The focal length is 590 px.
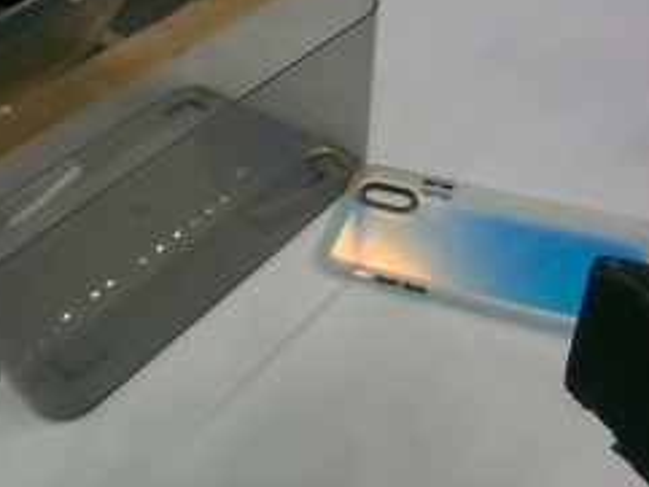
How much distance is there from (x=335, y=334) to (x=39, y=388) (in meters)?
0.13

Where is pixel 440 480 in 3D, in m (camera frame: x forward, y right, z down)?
(0.225, 0.042, 0.088)

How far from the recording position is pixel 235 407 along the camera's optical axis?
0.24 m

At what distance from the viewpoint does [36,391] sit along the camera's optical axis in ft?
0.71

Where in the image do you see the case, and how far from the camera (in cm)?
(488, 246), 30.6 cm

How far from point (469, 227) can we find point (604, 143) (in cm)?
10.6

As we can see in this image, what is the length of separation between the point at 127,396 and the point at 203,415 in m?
0.04

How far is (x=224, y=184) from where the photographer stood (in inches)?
9.60

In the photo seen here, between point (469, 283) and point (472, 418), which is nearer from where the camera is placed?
point (472, 418)

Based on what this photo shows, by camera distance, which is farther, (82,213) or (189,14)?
(189,14)

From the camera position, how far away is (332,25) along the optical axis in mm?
314

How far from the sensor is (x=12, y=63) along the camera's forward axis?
31.2 centimetres

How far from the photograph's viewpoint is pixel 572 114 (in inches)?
14.98

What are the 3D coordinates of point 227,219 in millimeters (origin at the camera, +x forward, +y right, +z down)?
(256, -43, -11)

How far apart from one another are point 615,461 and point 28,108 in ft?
1.13

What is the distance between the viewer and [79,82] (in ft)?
1.18

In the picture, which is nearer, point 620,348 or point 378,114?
point 620,348

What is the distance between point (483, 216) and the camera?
0.32m

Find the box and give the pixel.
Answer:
[100,184]
